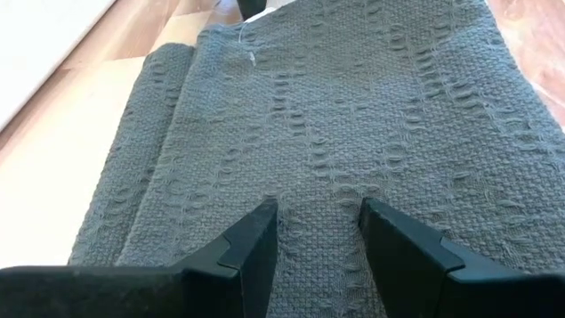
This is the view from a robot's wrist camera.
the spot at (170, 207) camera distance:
0.124 m
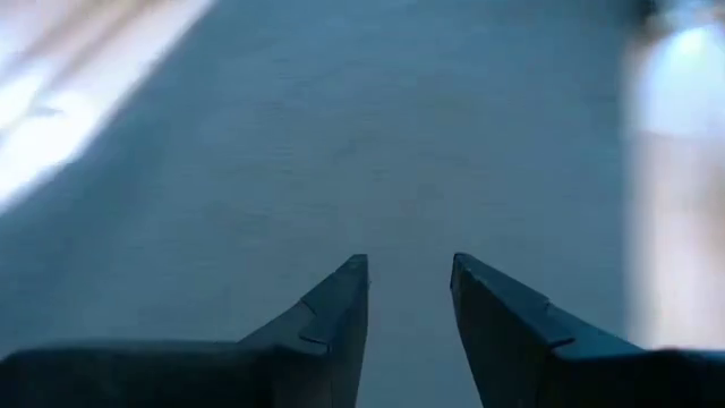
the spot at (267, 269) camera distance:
0.216 m
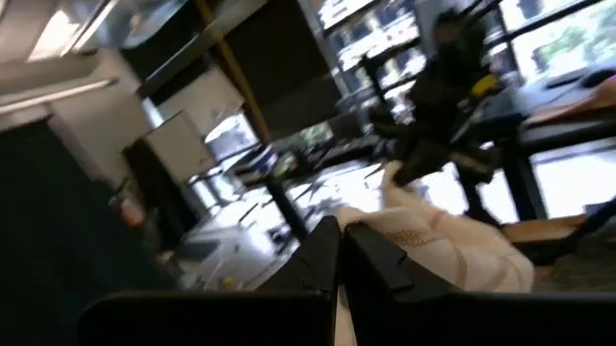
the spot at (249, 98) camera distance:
3.522 m
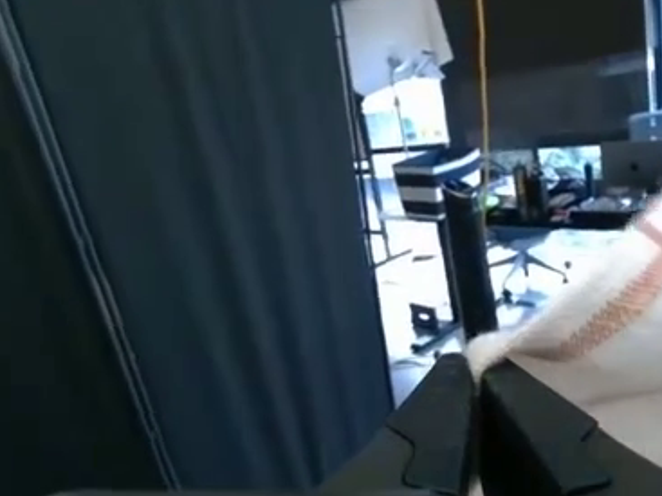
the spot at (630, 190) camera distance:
2.398 m
